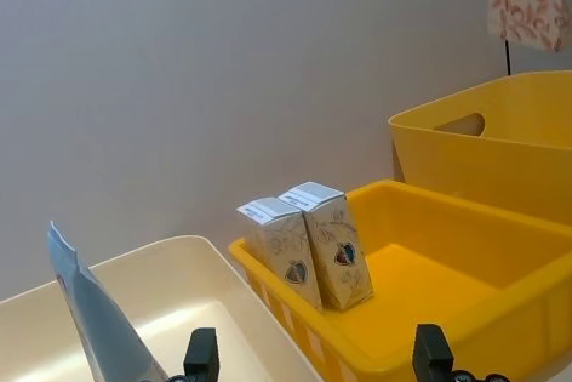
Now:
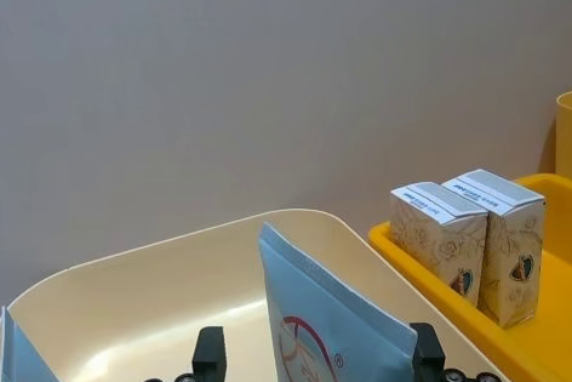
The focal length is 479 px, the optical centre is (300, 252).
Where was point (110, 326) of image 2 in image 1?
[28, 356]
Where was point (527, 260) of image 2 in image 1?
[347, 246]
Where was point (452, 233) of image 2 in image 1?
[273, 231]
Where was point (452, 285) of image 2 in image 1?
[288, 276]
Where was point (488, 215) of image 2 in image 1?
[302, 213]
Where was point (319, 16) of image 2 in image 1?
[165, 82]
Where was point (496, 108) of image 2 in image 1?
[339, 134]
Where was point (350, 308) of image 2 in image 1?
[66, 253]
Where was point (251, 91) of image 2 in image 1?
[119, 146]
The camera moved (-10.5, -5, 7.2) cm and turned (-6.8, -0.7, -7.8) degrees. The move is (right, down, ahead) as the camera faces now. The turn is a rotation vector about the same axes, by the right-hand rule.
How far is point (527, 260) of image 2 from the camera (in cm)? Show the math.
In image 1: (347, 246)
Lens distortion: small
Corrected for the turn = (347, 246) rotated by (6.8, 0.7, 7.8) degrees = (358, 196)
Disparity in x = 358 - 527 = -169 px
Pixels from centre = 358 - 300 = 58 px
Depth = (focal length * move right - pixels from centre * move ahead) / disparity = (479 * (-10.5) - 58 * 7.2) / (-169) = (-5029.5 - 417.6) / (-169) = -5447.1 / (-169) = 32.2 cm
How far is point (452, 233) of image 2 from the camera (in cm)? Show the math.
In image 1: (273, 231)
Lens distortion: small
Corrected for the turn = (273, 231) rotated by (6.8, 0.7, 7.8) degrees = (286, 171)
Disparity in x = 286 - 452 = -166 px
Pixels from centre = 286 - 300 = -14 px
Depth = (focal length * move right - pixels from centre * move ahead) / disparity = (479 * (-10.5) - (-14) * 7.2) / (-166) = (-5029.5 - (-100.8)) / (-166) = -4928.7 / (-166) = 29.7 cm
